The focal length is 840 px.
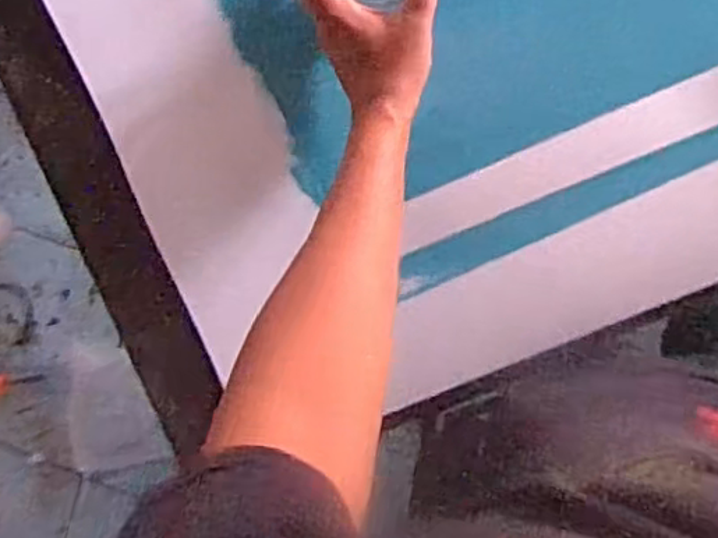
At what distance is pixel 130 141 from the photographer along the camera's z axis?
2.248 ft

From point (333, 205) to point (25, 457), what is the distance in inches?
48.76

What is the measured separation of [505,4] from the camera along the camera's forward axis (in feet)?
2.084

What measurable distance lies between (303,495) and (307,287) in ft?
0.430

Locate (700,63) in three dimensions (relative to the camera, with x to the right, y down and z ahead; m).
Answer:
(0.260, -0.158, 0.627)

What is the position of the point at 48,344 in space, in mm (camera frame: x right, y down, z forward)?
(-565, 131, 1560)

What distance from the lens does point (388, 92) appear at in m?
0.562

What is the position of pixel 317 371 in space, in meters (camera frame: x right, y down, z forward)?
(-0.023, 0.053, 0.467)

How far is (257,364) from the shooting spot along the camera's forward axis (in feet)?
1.486

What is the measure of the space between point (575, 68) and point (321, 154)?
0.693 feet

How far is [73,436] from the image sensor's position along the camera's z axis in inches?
62.23

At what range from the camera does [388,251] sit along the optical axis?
53.2 centimetres

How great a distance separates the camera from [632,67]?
0.643m

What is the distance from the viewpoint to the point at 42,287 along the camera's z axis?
5.042ft

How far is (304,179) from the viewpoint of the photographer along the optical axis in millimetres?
663
